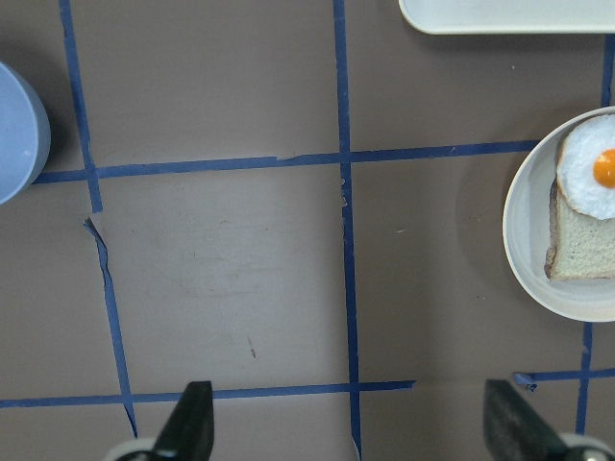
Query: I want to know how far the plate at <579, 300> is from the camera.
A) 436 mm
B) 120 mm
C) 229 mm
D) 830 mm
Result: A
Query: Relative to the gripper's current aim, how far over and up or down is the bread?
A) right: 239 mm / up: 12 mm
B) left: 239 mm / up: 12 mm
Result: A
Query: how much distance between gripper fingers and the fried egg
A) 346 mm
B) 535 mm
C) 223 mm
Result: A
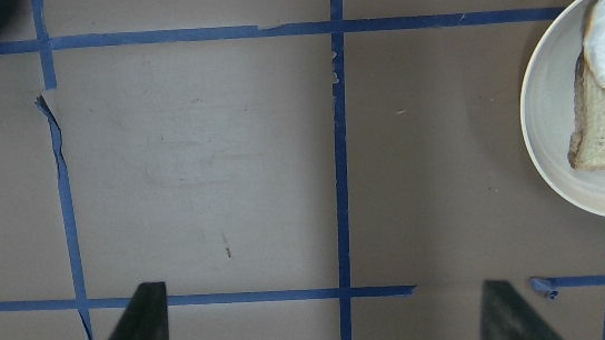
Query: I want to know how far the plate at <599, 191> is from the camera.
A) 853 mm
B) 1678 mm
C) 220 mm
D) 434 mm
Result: D
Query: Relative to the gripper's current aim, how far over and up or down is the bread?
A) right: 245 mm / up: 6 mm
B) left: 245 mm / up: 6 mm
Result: A
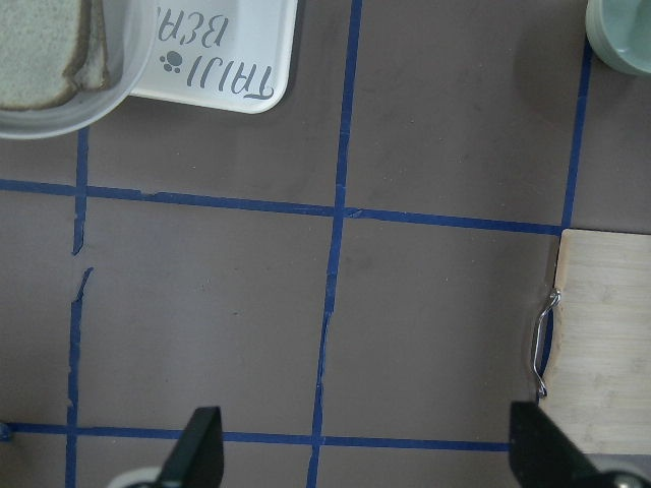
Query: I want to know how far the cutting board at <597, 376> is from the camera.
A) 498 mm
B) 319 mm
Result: A
